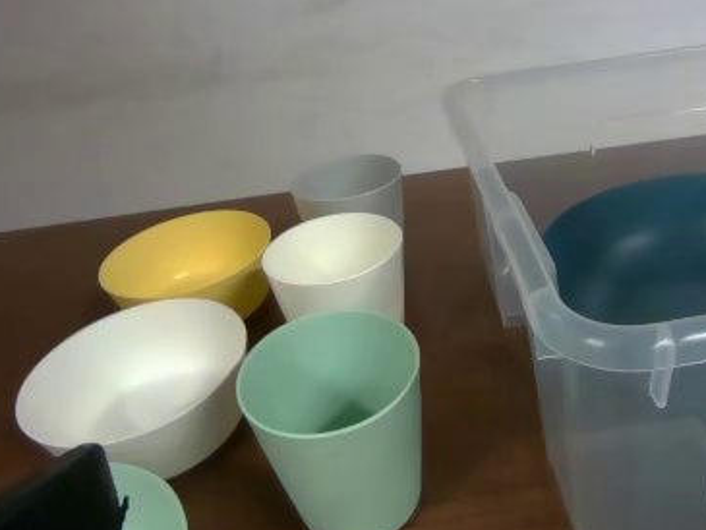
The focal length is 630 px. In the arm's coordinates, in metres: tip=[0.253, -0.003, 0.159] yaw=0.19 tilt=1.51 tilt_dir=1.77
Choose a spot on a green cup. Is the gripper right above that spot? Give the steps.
Green cup: pixel (329, 389)
Spot straight below the gripper: below the image
Offset right in the image: about -0.059 m
Offset up in the image: about 0.159 m
Image right, in the arm's axes = (cos(yaw), sin(yaw)) = (cos(0.19), sin(0.19)) = (0.982, 0.189)
Image up, in the arm's axes = (-sin(yaw), cos(yaw)) = (-0.189, 0.982)
Move = offset right * image right + offset up * image up = -0.059 * (0.982, 0.189) + 0.159 * (-0.189, 0.982) = (-0.088, 0.145) m
Target = tip + move = (0.253, -0.003) + (-0.088, 0.145) = (0.165, 0.142) m
Distance to move = sqrt((-0.088)^2 + 0.145^2) = 0.170 m
Lined up (within 0.02 m)? 0.170 >= 0.02, so no
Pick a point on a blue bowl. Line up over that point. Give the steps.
Blue bowl: pixel (689, 244)
Spot straight below the gripper: below the image
Offset right in the image: about 0.156 m
Offset up in the image: about 0.293 m
Image right, in the arm's axes = (cos(yaw), sin(yaw)) = (cos(0.19), sin(0.19)) = (0.982, 0.189)
Image up, in the arm's axes = (-sin(yaw), cos(yaw)) = (-0.189, 0.982)
Move = offset right * image right + offset up * image up = 0.156 * (0.982, 0.189) + 0.293 * (-0.189, 0.982) = (0.098, 0.317) m
Target = tip + move = (0.253, -0.003) + (0.098, 0.317) = (0.351, 0.314) m
Distance to move = sqrt(0.098^2 + 0.317^2) = 0.332 m
Lined up before the move (within 0.02 m)? 0.332 >= 0.02, so no
